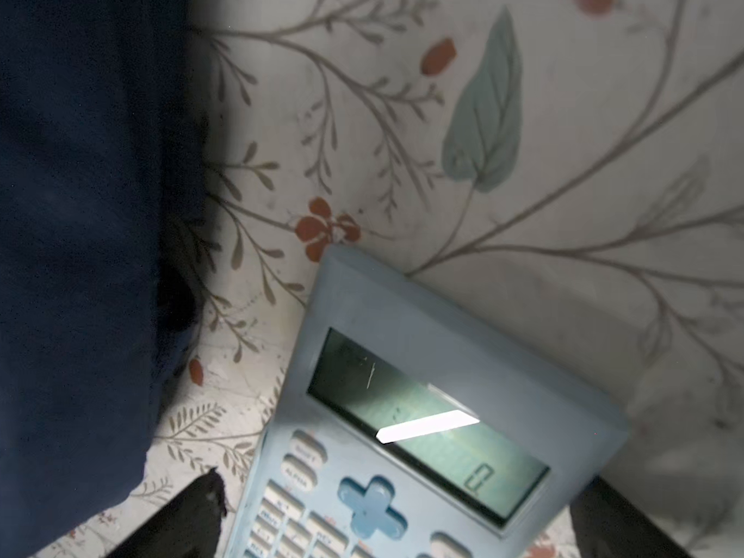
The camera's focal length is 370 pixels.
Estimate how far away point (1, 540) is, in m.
0.087
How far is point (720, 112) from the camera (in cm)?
6.7
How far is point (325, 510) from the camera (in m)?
0.110
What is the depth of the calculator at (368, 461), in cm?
10.0
